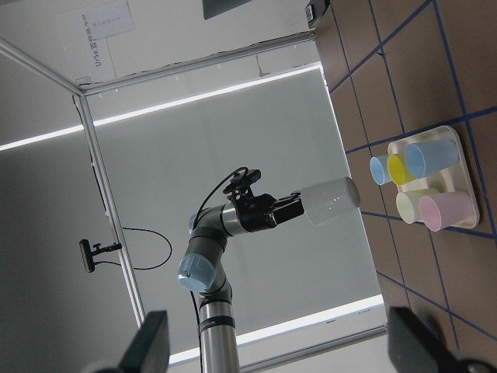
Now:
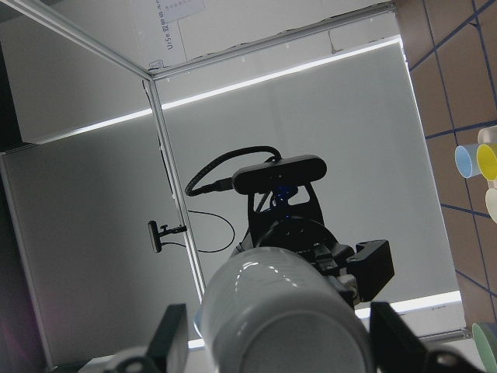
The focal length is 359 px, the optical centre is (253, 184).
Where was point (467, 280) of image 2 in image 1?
[386, 279]
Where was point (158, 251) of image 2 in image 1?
[90, 271]
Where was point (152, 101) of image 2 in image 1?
[83, 117]
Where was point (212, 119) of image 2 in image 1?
[144, 137]
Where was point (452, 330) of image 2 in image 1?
[376, 327]
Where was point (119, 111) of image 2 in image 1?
[42, 128]
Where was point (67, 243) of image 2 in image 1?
out of view
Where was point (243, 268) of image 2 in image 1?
moved
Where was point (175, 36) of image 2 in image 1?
[104, 54]
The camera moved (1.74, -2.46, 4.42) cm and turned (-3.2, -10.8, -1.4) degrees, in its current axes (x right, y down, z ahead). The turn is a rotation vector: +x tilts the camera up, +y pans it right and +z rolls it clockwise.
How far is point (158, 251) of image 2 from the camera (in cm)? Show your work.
In image 1: (90, 271)
Lens distortion: small
Without the rotation = (90, 271) rotated by (3.2, 10.8, 1.4) degrees = (166, 242)
Shift in y = 242 − 251 = -9 px, too small to triangulate
Depth ≈ 127.7 cm
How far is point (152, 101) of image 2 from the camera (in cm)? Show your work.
In image 1: (83, 117)
Lens distortion: small
Without the rotation = (83, 117) rotated by (3.2, 10.8, 1.4) degrees = (160, 98)
Shift in x = 160 − 152 = 8 px, too small to triangulate
Depth ≈ 130.0 cm
